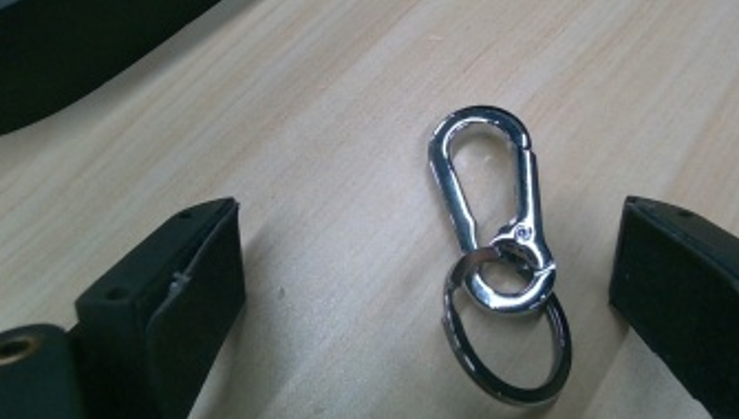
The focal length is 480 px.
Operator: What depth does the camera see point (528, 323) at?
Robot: around 10.1 centimetres
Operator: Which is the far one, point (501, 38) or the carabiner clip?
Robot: point (501, 38)
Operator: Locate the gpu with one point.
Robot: gpu not found
